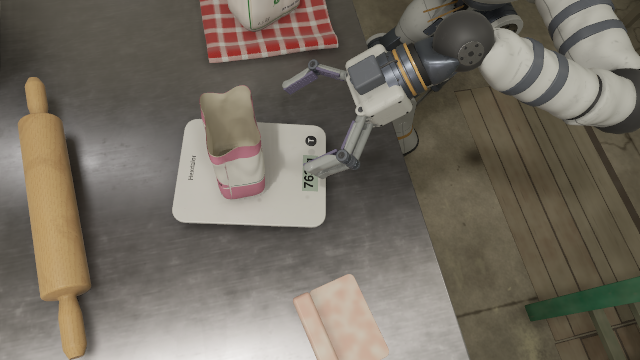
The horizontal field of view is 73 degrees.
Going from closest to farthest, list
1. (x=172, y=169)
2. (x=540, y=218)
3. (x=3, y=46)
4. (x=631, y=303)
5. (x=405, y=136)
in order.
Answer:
1. (x=172, y=169)
2. (x=3, y=46)
3. (x=631, y=303)
4. (x=405, y=136)
5. (x=540, y=218)

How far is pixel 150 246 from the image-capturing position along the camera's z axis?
1.983ft

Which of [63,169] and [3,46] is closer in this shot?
[63,169]

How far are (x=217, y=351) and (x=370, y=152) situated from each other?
371mm

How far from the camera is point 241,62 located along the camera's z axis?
0.745 meters

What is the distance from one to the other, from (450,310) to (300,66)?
1.526 feet

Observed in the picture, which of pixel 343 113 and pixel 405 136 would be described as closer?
pixel 343 113

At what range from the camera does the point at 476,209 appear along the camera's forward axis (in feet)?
5.270

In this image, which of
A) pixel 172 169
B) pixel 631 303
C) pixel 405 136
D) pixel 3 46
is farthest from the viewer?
pixel 405 136

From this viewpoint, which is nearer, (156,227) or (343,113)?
(156,227)

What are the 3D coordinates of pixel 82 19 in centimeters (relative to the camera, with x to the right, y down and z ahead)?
(-41.4, -27.9, 74.9)

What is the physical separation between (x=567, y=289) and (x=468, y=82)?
2.950 feet

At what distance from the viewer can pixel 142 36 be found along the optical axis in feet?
2.451

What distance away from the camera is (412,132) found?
4.853 ft

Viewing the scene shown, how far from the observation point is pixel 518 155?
5.630 feet

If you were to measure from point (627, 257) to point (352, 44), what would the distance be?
1.439 meters

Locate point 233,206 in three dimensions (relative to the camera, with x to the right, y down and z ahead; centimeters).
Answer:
(-12.5, 3.8, 62.1)

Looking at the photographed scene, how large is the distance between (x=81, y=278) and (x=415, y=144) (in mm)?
1234

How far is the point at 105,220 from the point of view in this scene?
0.613 meters

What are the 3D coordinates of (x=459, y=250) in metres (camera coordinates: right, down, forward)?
(0.498, 0.252, 1.535)

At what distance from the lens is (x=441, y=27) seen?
493 millimetres

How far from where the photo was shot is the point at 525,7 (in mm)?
2059

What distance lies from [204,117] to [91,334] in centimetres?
31.6
